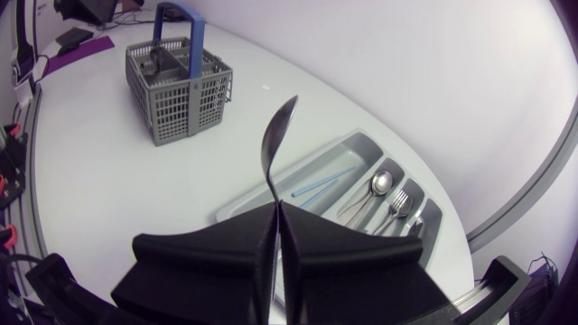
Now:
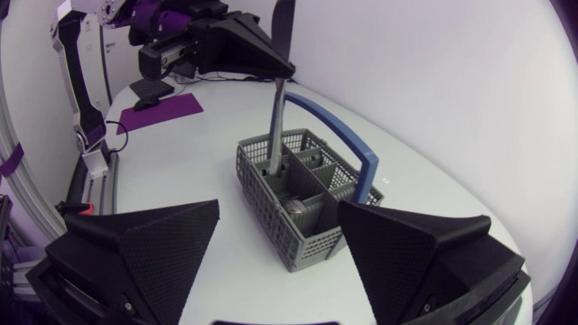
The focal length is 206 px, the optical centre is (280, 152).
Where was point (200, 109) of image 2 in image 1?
[112, 45]
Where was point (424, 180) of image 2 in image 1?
[311, 92]
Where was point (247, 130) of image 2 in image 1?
hidden
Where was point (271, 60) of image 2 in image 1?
out of view
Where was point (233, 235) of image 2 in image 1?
[117, 124]
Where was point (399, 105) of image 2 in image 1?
[294, 32]
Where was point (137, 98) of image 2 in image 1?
[60, 47]
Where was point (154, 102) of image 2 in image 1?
[75, 46]
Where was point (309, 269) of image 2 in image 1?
[173, 144]
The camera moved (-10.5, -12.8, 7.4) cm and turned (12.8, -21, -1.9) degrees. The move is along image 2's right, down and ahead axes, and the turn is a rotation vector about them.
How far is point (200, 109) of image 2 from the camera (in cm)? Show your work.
Match in image 1: (112, 45)
Lens distortion: too large to triangulate
Depth by eye ~ 73.7 cm
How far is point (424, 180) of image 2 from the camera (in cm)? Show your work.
Match in image 1: (311, 92)
Lens distortion: too large to triangulate
Depth by eye ~ 49.5 cm
